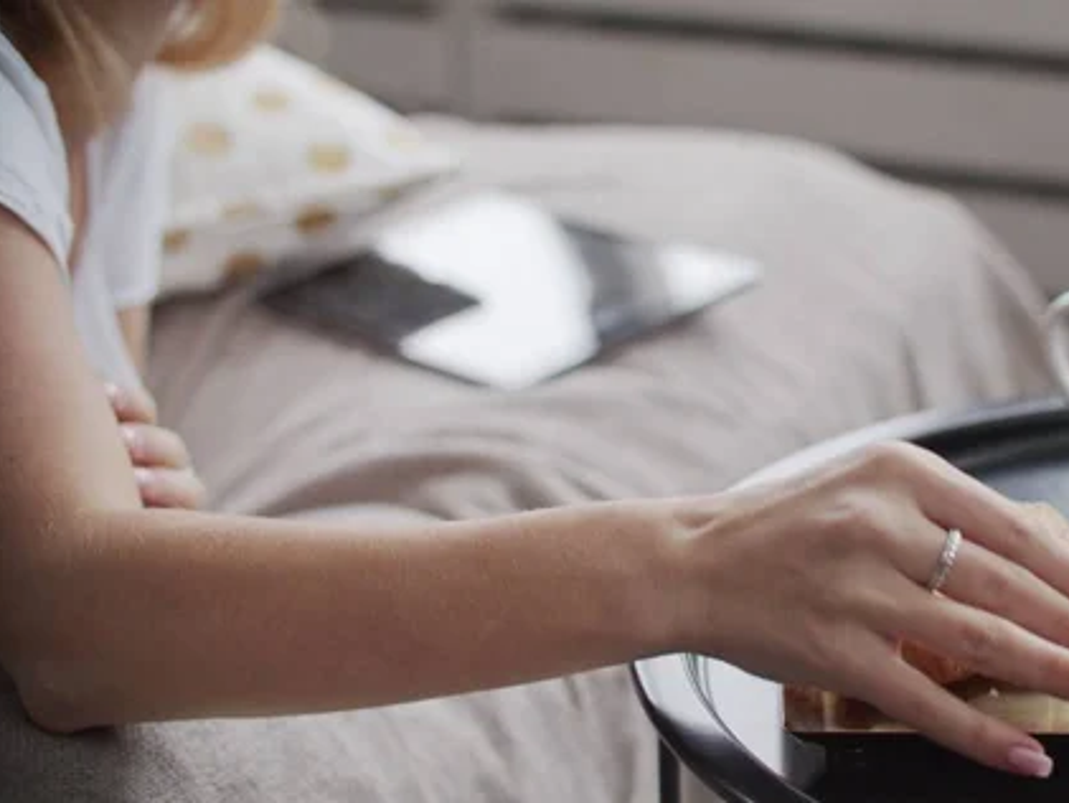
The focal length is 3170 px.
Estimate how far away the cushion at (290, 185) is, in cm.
162.5
